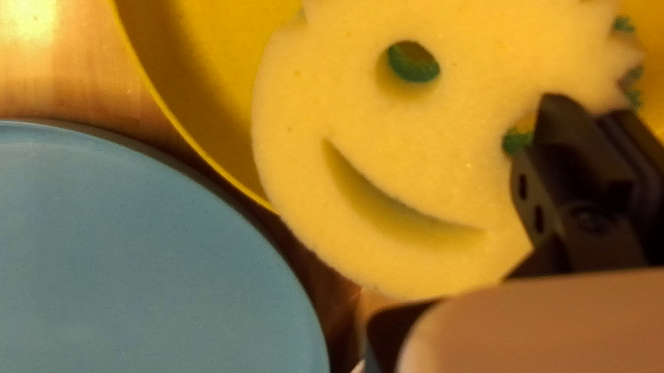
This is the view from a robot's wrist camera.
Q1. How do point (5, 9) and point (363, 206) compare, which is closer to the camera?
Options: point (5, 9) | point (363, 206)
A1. point (363, 206)

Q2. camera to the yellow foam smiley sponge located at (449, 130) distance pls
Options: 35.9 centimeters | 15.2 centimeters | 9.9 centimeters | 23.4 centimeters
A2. 15.2 centimeters

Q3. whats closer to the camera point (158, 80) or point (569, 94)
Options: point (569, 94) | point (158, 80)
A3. point (569, 94)

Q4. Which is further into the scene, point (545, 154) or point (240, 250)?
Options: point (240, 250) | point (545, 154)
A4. point (240, 250)

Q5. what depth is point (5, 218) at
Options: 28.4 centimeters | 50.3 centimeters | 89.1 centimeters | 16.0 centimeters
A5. 28.4 centimeters

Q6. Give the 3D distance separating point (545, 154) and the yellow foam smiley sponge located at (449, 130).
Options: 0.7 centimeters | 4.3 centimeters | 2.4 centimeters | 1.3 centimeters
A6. 2.4 centimeters

